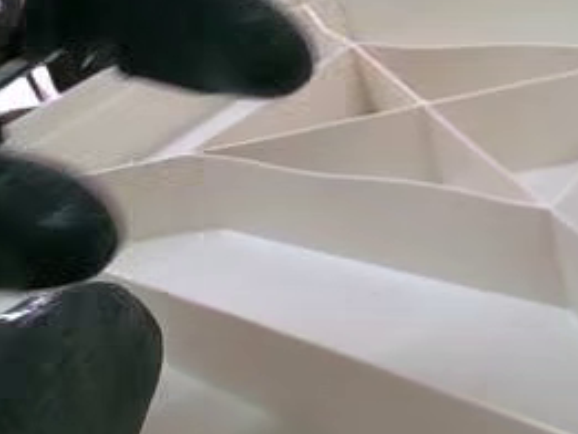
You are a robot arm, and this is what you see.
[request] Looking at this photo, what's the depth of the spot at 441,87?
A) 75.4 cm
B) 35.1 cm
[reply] B)
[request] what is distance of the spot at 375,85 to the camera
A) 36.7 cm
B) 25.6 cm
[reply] A)
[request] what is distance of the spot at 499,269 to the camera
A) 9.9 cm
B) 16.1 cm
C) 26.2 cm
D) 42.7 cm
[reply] C)
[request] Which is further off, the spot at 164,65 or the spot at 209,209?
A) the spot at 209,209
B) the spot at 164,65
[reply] A)
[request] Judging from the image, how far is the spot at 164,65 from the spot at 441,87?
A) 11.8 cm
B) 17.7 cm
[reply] B)
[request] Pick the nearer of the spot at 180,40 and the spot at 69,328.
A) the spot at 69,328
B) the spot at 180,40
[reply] A)
